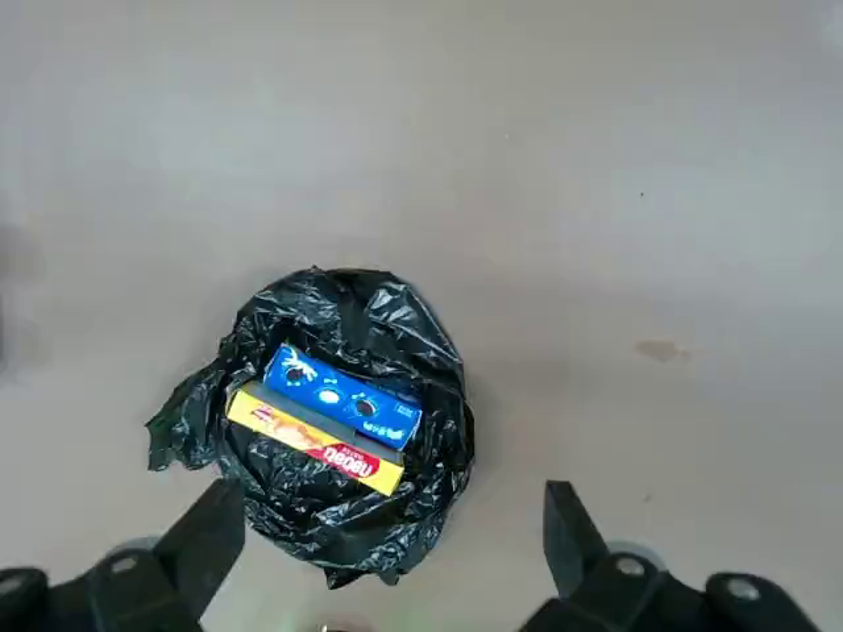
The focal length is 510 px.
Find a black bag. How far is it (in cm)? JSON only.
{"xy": [361, 321], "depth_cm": 51.8}
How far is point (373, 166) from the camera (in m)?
0.582
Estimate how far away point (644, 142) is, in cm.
58.4
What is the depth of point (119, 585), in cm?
9.1
